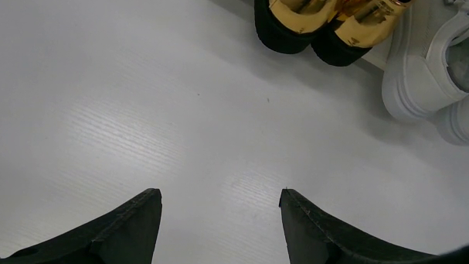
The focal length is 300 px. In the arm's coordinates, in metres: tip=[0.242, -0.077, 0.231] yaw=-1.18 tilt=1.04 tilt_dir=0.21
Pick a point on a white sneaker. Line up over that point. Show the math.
White sneaker: at (432, 64)
Where the gripper would land: (174, 198)
Offset right in the image ≈ 0.251 m
Offset up in the image ≈ 0.138 m
Image right, in the arm's axes = (cos(yaw), sin(yaw)) = (cos(-1.18), sin(-1.18)) = (0.381, -0.925)
Image up, in the arm's axes = (-sin(yaw), cos(yaw)) = (0.925, 0.381)
Move = offset right · image right + offset up · image up = 0.251 · (0.381, -0.925) + 0.138 · (0.925, 0.381) = (0.223, -0.180) m
New position = tip + move = (0.242, -0.077) + (0.223, -0.180) = (0.465, -0.257) m
Length of the move = √(0.223² + (-0.180)²) = 0.287 m
Lined up already (within 0.02 m)? 0.287 ≥ 0.02, so no
